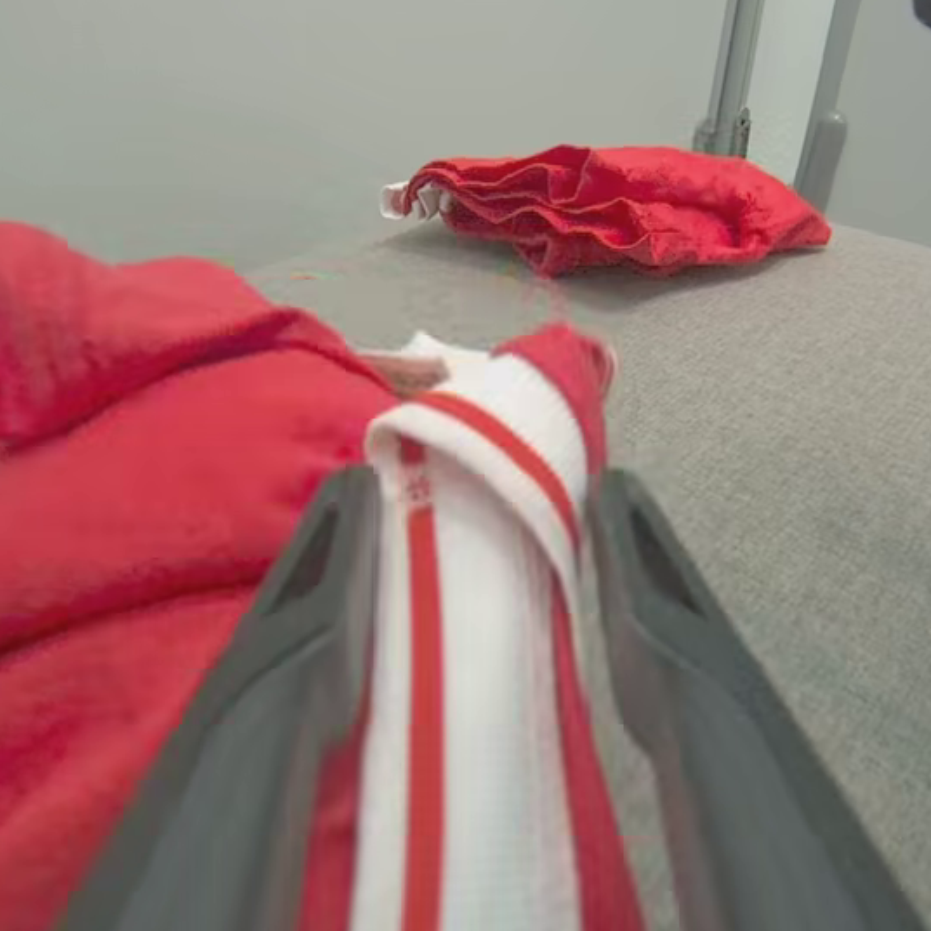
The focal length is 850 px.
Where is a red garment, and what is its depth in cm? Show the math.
Location: (671, 211)
Endpoints: (610, 147), (612, 262)
Size in the image = √((612 - 610)² + (262 - 147)²) = 115 px
True size ≈ 5.1 cm
Distance from the camera = focal length × true size / size in the image = 850 × 5.1 / 115 = 37.7 cm
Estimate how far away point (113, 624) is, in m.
0.120
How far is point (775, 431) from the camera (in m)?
0.292
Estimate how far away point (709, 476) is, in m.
0.267
